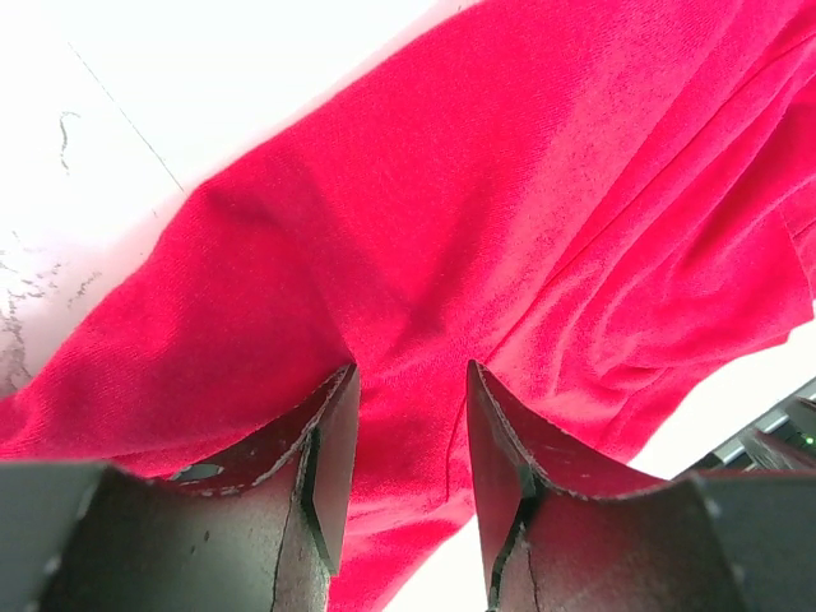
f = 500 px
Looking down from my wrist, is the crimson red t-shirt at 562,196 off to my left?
No
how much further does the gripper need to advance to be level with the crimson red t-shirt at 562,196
Around 32 millimetres
